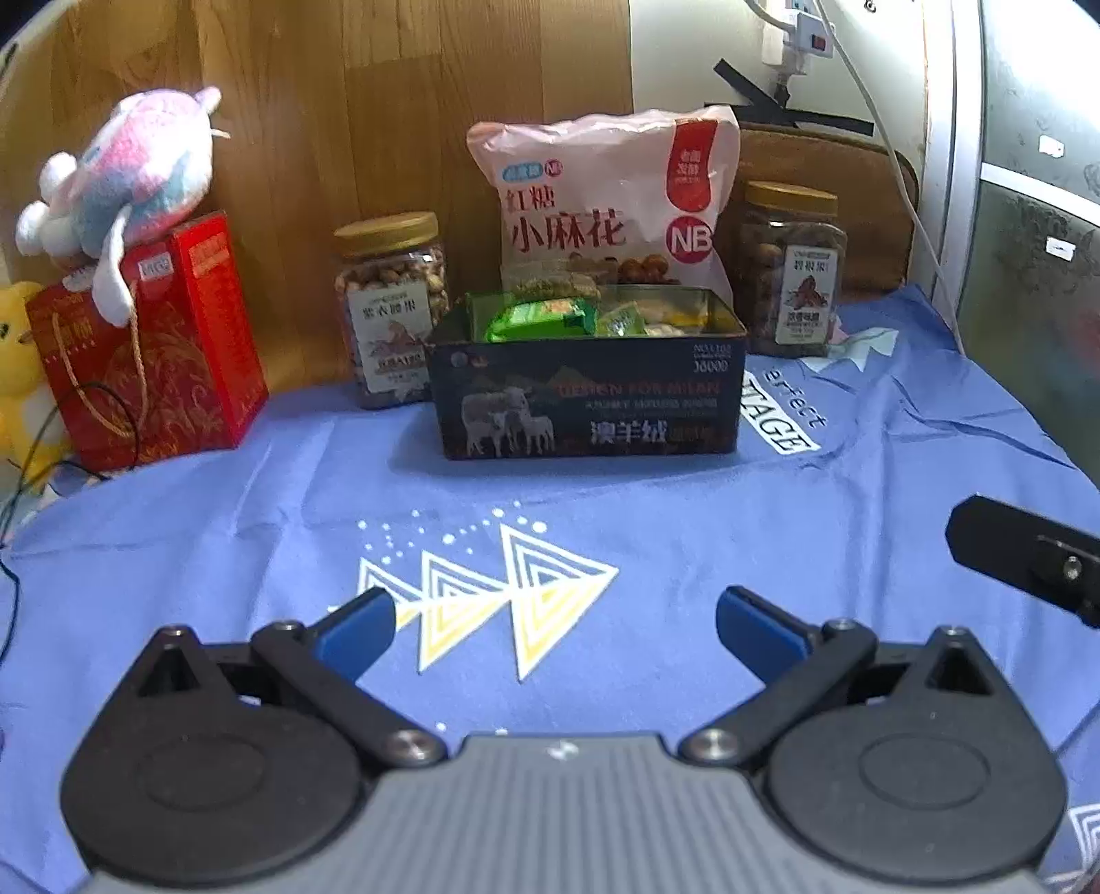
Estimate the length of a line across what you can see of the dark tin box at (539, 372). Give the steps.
Real size ≈ 19.6 cm
Edge pixels: (429, 375), (743, 368)
Size in pixels = sqrt((743 - 429)^2 + (375 - 368)^2) = 314 px
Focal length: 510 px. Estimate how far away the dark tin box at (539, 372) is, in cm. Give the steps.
Depth = focal length * real size / size in pixels = 510 * 19.6 / 314 = 31.8 cm
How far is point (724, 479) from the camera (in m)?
0.30
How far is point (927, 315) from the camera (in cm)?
47.8
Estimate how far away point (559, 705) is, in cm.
19.7
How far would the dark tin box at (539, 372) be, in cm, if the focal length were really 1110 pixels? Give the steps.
Depth = focal length * real size / size in pixels = 1110 * 19.6 / 314 = 69.3 cm
